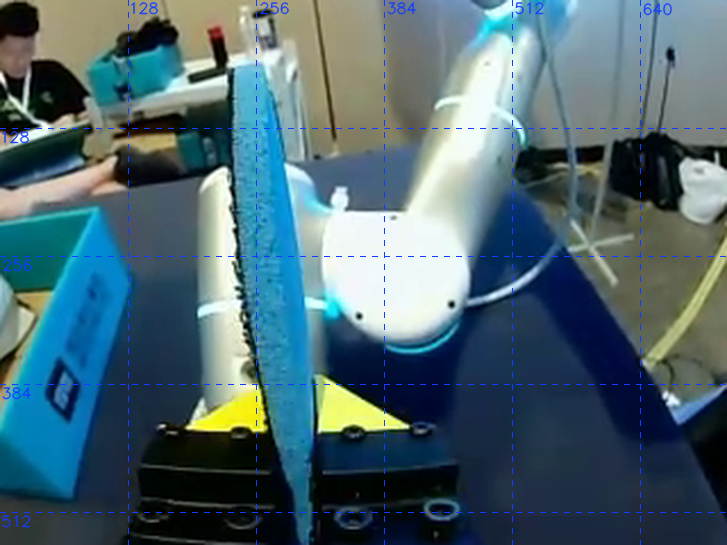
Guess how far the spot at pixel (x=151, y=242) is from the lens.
Around 75.3 cm.
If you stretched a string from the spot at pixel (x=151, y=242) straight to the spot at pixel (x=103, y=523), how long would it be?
Around 49.1 cm.
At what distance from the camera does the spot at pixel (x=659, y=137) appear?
Around 202.0 cm.
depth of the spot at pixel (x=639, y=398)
Around 46.6 cm.
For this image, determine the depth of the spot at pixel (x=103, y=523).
Around 39.1 cm.
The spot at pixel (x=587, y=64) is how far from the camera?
Around 192.3 cm.
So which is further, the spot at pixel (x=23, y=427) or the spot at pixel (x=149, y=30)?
The spot at pixel (x=149, y=30).
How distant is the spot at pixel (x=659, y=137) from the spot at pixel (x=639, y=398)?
Around 210.5 cm.
